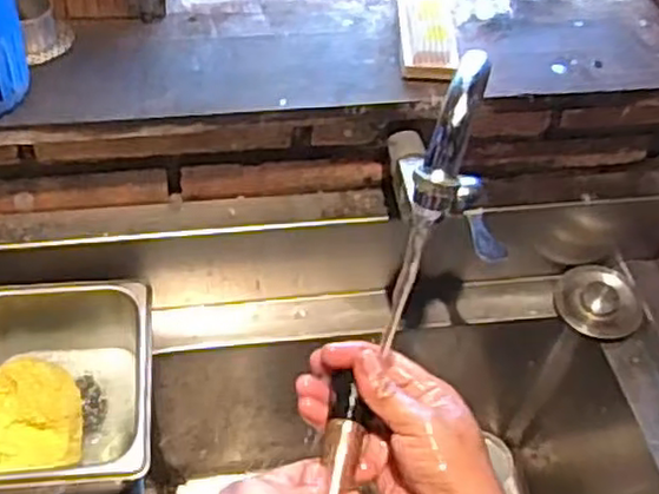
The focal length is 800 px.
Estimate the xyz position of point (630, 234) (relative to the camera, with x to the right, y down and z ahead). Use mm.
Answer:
(310, -13, 840)

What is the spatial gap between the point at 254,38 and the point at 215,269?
0.21 metres

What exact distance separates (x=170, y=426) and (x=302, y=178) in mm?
324

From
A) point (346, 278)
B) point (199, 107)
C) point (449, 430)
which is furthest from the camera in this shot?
point (346, 278)

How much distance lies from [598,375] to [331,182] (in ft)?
1.07

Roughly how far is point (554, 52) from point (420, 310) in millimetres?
273

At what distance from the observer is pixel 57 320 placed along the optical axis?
0.69m

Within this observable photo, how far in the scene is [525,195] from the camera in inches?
29.48

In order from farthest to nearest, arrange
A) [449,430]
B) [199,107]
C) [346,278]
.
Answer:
[346,278] > [199,107] > [449,430]

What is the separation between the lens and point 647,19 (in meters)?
0.74

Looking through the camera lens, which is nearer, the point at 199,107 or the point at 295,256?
the point at 199,107

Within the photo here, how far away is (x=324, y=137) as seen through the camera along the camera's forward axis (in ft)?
2.25

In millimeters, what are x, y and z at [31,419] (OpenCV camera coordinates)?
(-238, 137, 624)

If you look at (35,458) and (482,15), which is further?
(482,15)

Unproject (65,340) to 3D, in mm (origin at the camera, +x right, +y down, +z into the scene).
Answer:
(-235, 83, 699)

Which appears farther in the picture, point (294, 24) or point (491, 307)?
point (491, 307)

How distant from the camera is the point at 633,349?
2.570 feet

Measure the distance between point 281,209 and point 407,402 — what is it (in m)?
0.26

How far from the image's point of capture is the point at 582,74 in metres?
0.67

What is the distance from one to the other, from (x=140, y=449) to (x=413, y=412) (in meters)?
0.21

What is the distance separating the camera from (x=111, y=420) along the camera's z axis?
2.235ft

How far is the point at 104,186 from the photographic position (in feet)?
2.21

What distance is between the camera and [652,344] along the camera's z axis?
2.573 feet
